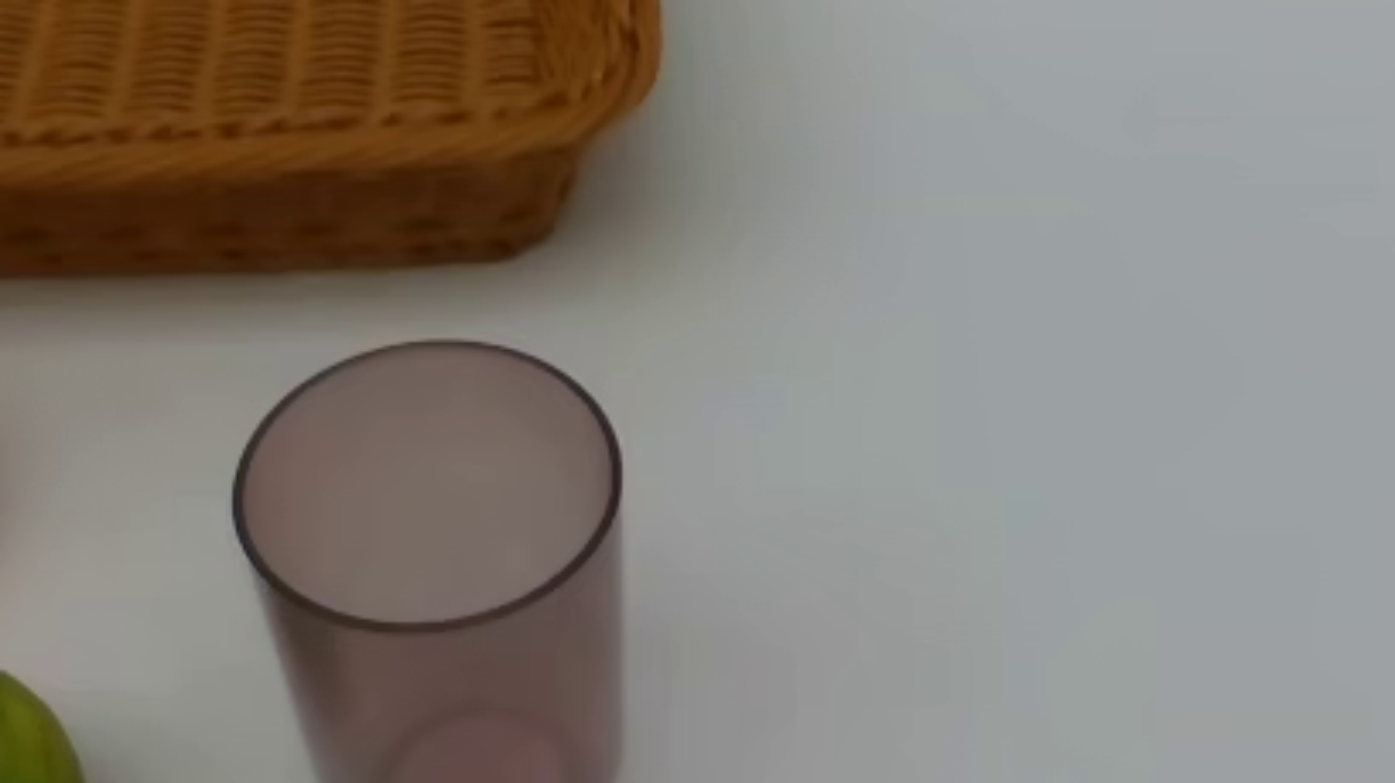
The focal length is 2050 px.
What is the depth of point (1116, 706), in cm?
45.7
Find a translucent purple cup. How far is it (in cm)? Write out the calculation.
Location: (425, 500)
Edge pixels: (264, 608), (617, 608)
Span in pixels = 617 − 264 = 353 px
Actual span ≈ 6.5 cm
Depth = focal length × actual span / span in pixels = 2050 × 6.5 / 353 = 37.7 cm
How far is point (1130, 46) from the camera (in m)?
0.64
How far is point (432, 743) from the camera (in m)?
0.37
